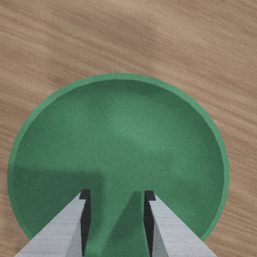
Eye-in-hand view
The bowl at 118,161 lies at roughly 0.120 metres from the camera.
The camera sees the spot at 256,142 at a depth of 0.131 metres.
As far as I can tell, the spot at 174,179 is 0.124 metres from the camera.
